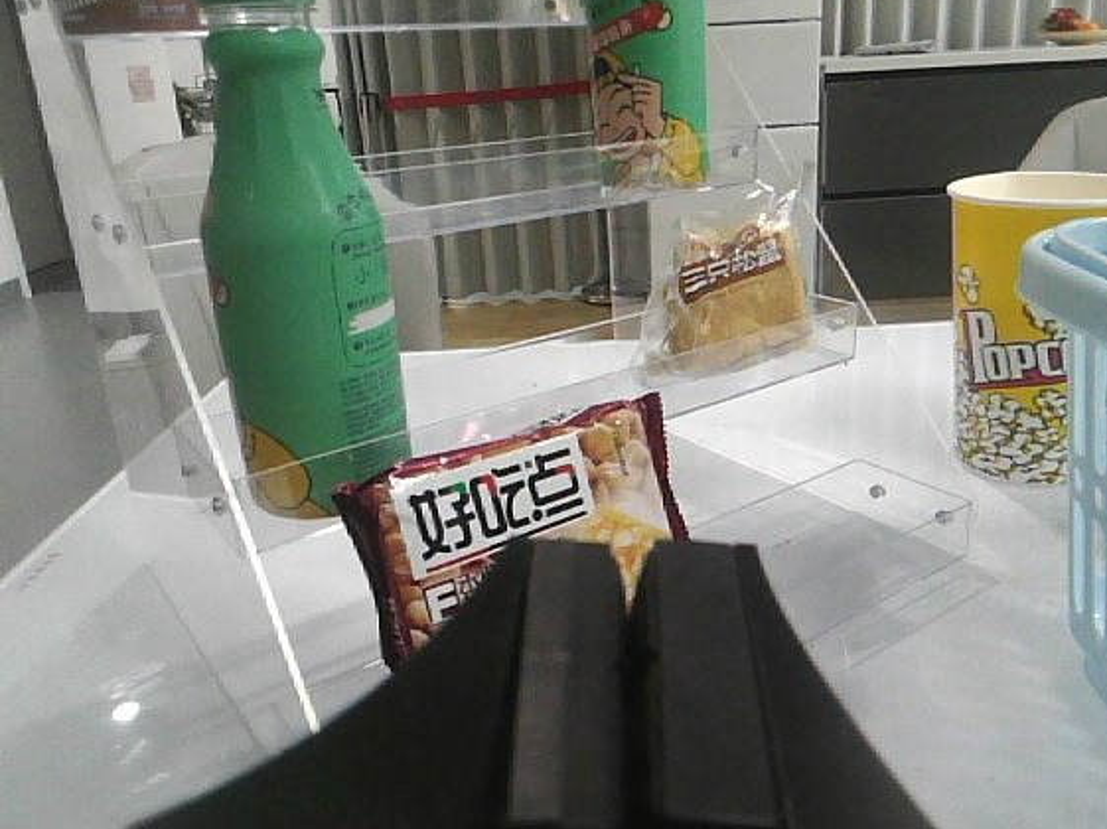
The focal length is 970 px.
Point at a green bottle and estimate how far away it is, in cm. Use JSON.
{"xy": [298, 297], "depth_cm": 35.2}
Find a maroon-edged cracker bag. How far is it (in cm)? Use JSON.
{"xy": [523, 524], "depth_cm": 37.2}
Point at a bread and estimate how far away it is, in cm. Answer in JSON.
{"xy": [735, 287], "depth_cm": 49.3}
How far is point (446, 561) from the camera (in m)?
0.353
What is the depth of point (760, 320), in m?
0.509
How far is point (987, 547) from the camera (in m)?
0.535
